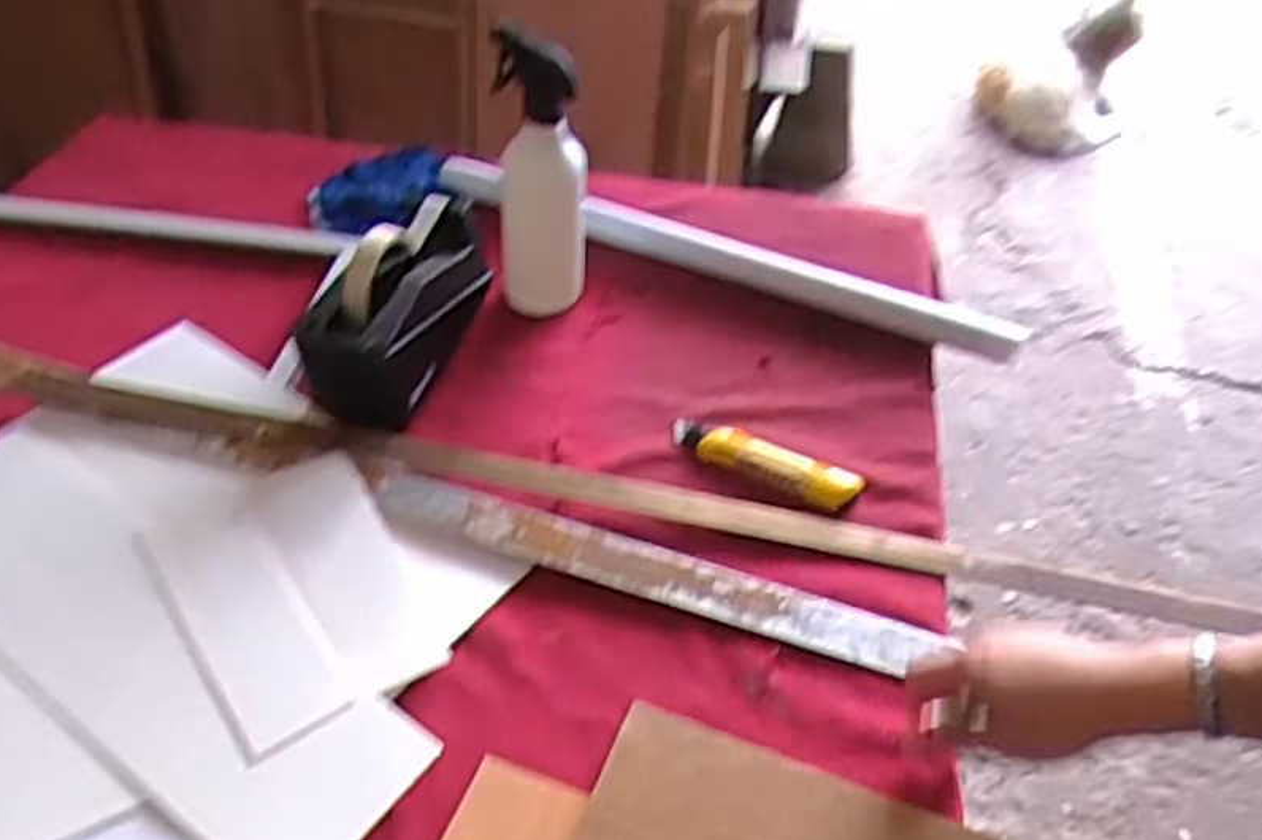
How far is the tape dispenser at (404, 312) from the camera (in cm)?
79.9
